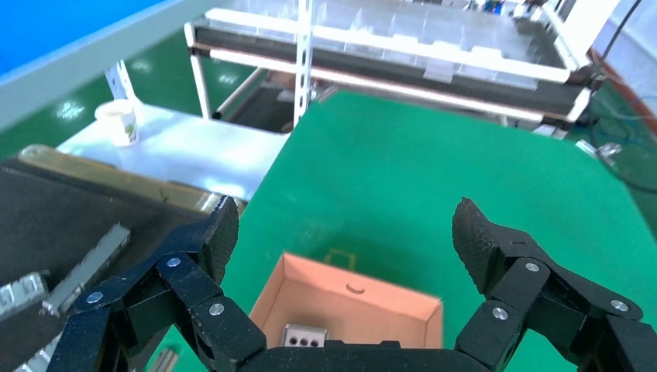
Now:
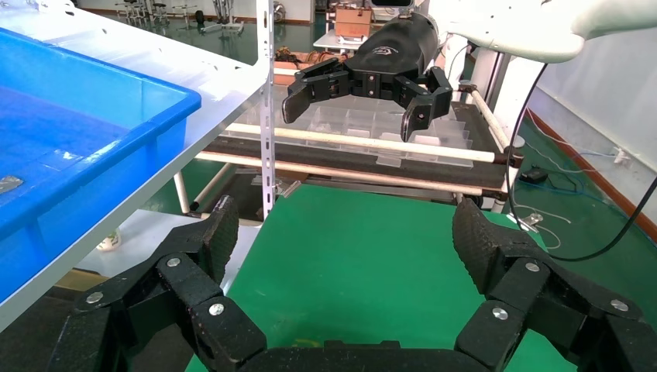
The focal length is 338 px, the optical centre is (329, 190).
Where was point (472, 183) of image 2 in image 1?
[534, 106]
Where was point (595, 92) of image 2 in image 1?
out of view
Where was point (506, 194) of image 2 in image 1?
[571, 123]
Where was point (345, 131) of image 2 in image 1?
[390, 36]
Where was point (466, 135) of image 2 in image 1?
[532, 52]
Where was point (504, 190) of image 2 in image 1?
[571, 117]
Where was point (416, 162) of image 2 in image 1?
[470, 79]
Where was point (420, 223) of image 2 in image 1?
[473, 143]
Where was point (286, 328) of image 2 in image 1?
[318, 237]
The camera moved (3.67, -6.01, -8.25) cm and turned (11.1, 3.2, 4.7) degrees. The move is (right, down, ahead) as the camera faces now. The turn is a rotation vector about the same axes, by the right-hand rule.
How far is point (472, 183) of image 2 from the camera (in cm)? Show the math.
Match in image 1: (534, 106)
Lens distortion: small
Corrected for the turn = (534, 106) rotated by (-11.1, -3.2, -4.7) degrees = (499, 160)
Disparity in x = 499 − 472 = 27 px
Pixels from centre = 499 − 329 = 170 px
Depth = (focal length × move right − pixels from centre × move ahead) ÷ disparity = (338 × 3.67 − 170 × (-8.25)) ÷ 27 = (1240.46 − (-1402.5)) ÷ 27 = 2642.96 ÷ 27 = 97.9 cm
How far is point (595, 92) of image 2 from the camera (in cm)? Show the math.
Match in image 1: out of view, so can't triangulate
Depth ≈ 270.1 cm
